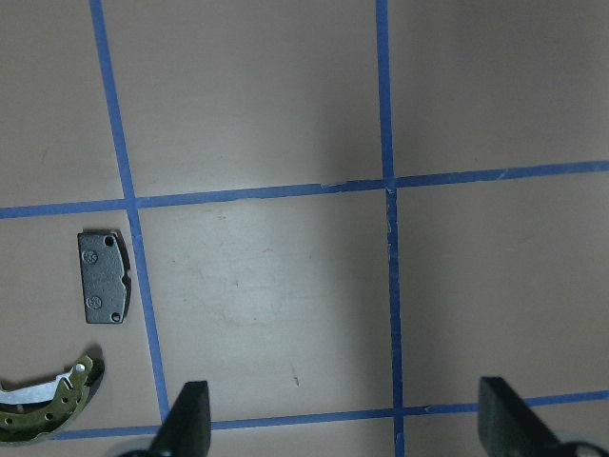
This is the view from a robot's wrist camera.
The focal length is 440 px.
Align with the blue tape seen at (140, 266): left or right?

left

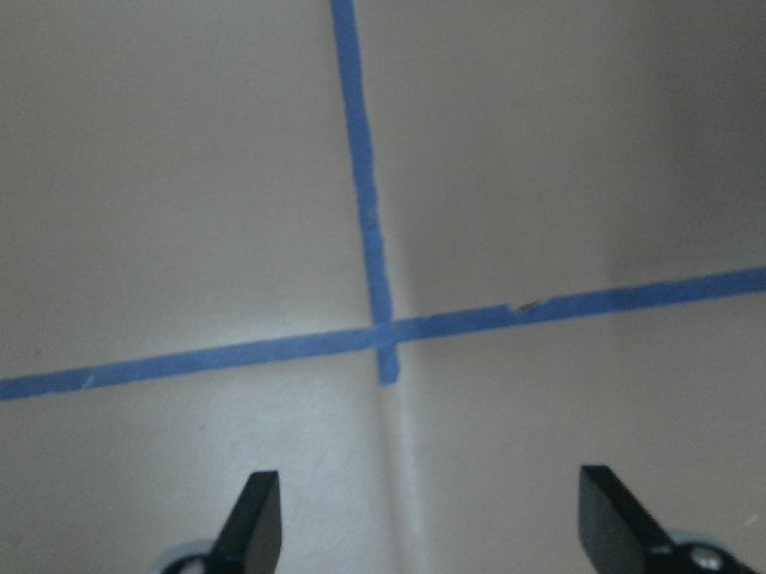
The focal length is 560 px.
Align with the blue tape seen at (347, 42): left or right?

left

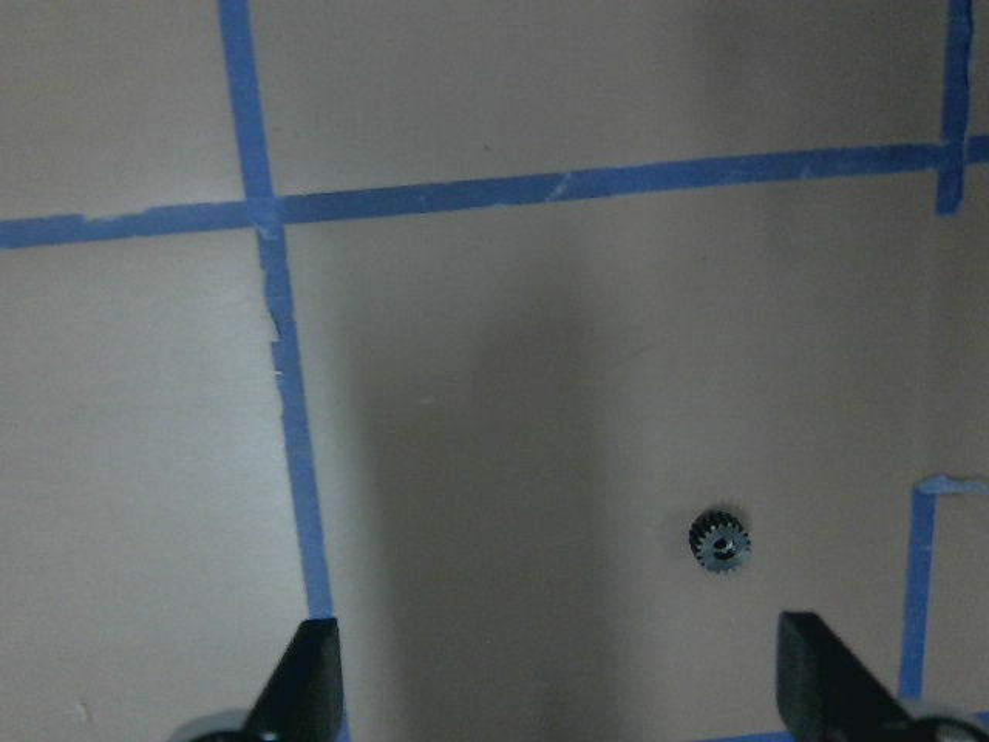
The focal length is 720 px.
Align with the blue tape seen at (963, 61): left or right?

right

